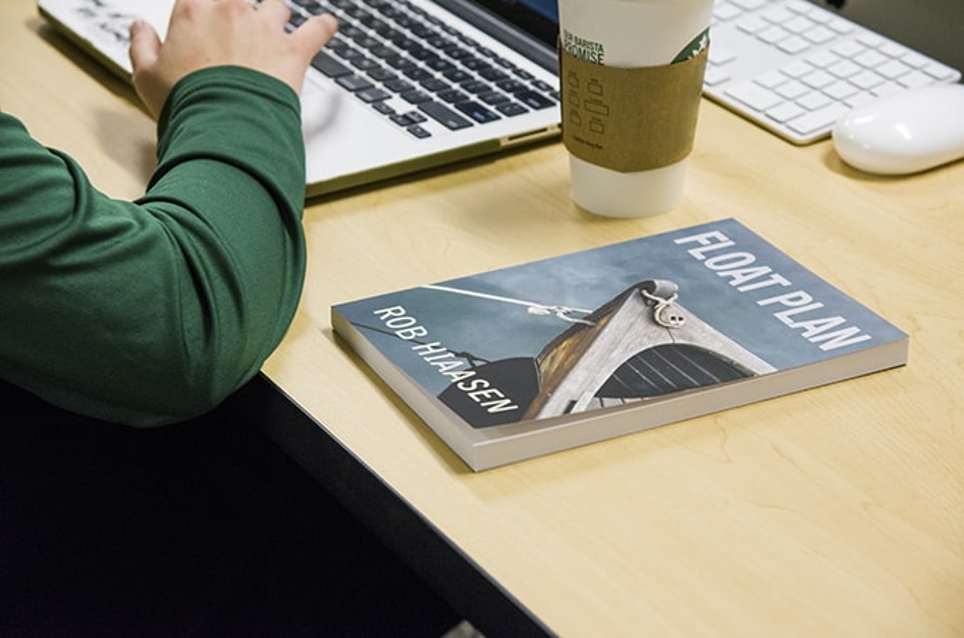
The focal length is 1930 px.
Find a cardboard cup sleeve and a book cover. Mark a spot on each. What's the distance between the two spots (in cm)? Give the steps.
Cardboard cup sleeve: pixel (631, 112), depth ≈ 100.7 cm
Book cover: pixel (613, 339), depth ≈ 90.8 cm
Gap across the image ≈ 11.8 cm
Depth gap = 100.7 - 90.8 = 9.9 cm
Straight-line distance = √(gap across the image² + depth gap²) = √(11.8² + 9.9²) = 15.4 cm
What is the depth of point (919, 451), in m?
0.873
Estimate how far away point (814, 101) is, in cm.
115.9
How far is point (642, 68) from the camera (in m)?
0.991
